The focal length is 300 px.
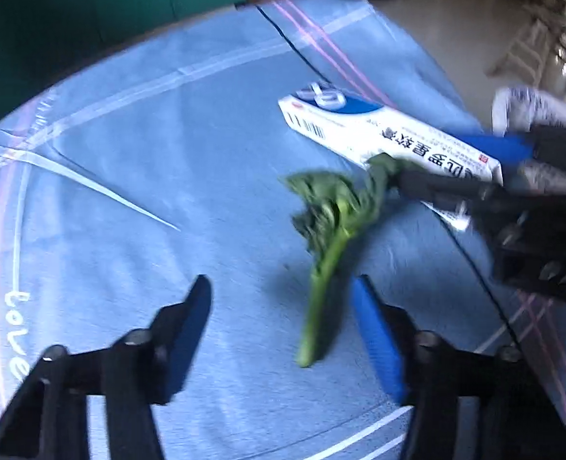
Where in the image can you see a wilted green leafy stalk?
[331,234]

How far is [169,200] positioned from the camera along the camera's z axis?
0.178 meters

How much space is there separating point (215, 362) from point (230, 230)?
0.072 metres

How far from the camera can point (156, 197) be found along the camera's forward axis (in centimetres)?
17.9

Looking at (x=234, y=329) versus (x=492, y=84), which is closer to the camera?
(x=234, y=329)

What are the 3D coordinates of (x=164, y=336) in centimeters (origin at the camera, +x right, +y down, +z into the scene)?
(-3.4, 3.1, 7.8)

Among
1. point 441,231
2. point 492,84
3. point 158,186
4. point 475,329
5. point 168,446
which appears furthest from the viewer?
point 492,84

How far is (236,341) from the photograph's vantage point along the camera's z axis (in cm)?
13.7

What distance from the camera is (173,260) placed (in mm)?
158

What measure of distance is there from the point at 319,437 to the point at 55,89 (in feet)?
1.428

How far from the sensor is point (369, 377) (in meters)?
0.126

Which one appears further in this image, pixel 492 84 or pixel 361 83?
pixel 492 84

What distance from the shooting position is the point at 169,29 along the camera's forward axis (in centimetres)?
128.6

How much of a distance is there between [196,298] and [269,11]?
0.340m

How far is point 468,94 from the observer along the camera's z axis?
966mm

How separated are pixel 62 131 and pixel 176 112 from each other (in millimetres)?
128

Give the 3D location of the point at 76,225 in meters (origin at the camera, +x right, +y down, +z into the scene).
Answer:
(-0.143, 0.000, 0.171)

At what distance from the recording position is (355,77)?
0.229 m
